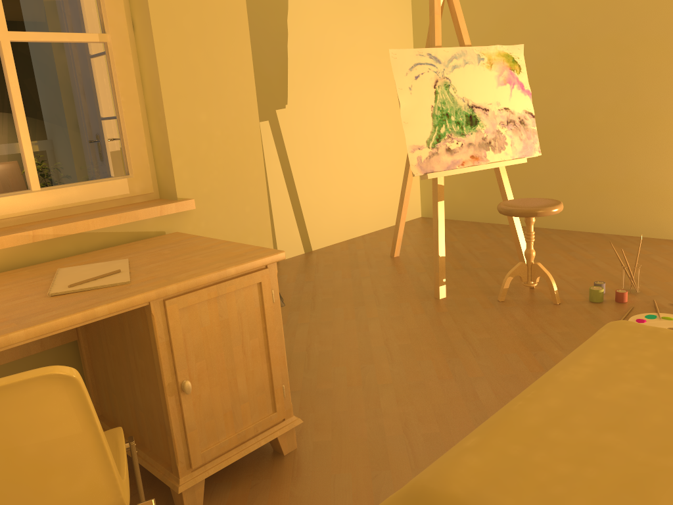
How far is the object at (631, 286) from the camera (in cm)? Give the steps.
Edge pixels: (634, 269), (634, 293)
Real size ≈ 13.8 cm
Size in pixels = 293 - 269 = 24 px
Focal length ≈ 580 px
Distance from the camera = focal length · real size / size in pixels = 580 · 13.8 / 24 = 333.5 cm
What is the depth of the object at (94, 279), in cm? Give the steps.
Edge pixels: (67, 286), (121, 270)
Real size ≈ 16.2 cm
Size in pixels = √((121 - 67)² + (286 - 270)²) = 56 px
Distance from the camera = focal length · real size / size in pixels = 580 · 16.2 / 56 = 167.8 cm
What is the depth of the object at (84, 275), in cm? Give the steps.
Edge pixels: (51, 283), (129, 271)
Real size ≈ 23.8 cm
Size in pixels = √((129 - 51)² + (283 - 271)²) = 79 px
Distance from the camera = focal length · real size / size in pixels = 580 · 23.8 / 79 = 174.7 cm
